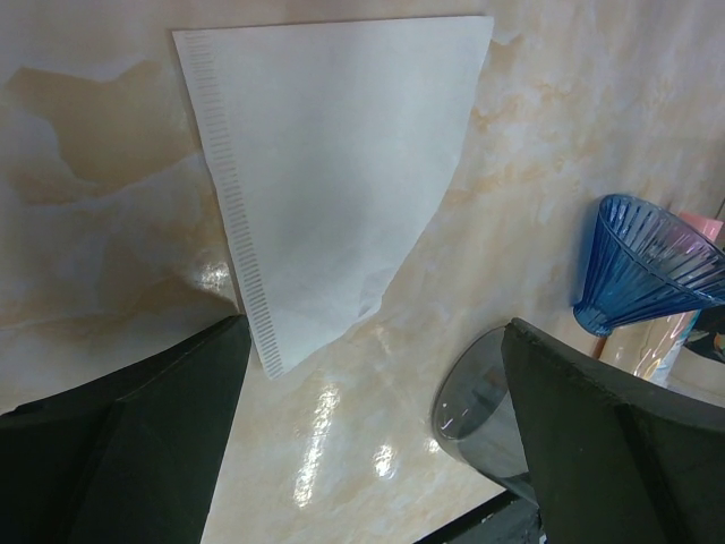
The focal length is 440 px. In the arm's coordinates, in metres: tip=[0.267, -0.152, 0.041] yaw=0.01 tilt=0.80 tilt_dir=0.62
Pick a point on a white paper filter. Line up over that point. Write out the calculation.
White paper filter: pixel (333, 124)
Going straight down, the gripper lands at: (321, 296)
Offset right in the picture ≈ 0.008 m
Offset up in the picture ≈ 0.063 m
Picture right, in the arm's axes = (cos(yaw), sin(yaw)) = (cos(0.01), sin(0.01)) = (1.000, 0.010)
Picture up, in the arm's axes = (-sin(yaw), cos(yaw)) = (-0.010, 1.000)
Move = offset right * picture right + offset up * picture up = 0.008 * (1.000, 0.010) + 0.063 * (-0.010, 1.000) = (0.007, 0.063) m
Goal = tip + move = (0.267, -0.152) + (0.007, 0.063) = (0.274, -0.089) m
Distance to move = sqrt(0.007^2 + 0.063^2) = 0.063 m
Already lined up (within 0.02 m)? 0.063 >= 0.02, so no
